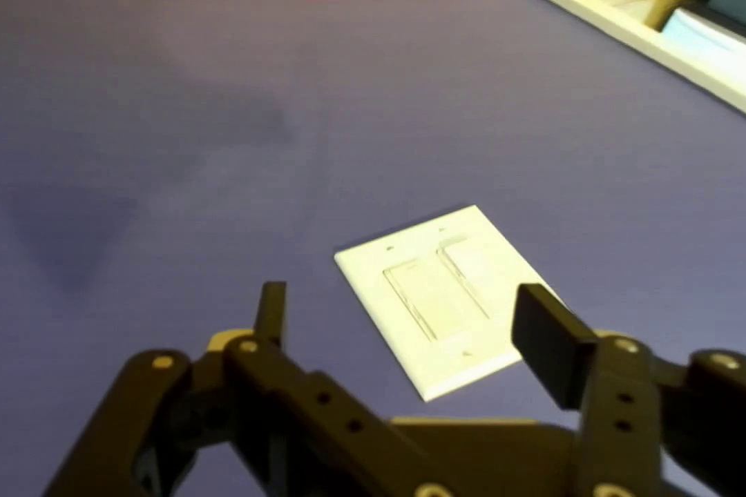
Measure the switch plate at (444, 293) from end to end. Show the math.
Physical span ≈ 12.3 cm
Edge pixels: (412, 226), (503, 369)
Apparent span = √((503 − 412)² + (369 − 226)²) = 169 px
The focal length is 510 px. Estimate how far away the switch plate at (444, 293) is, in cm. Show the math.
Distance from the camera = focal length × physical span ÷ apparent span = 510 × 12.3 ÷ 169 = 37.1 cm
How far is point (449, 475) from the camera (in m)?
0.074
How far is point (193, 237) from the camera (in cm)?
38.4
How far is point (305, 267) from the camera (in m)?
0.369
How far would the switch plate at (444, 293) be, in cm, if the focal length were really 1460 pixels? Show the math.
Distance from the camera = focal length × physical span ÷ apparent span = 1460 × 12.3 ÷ 169 = 106.3 cm
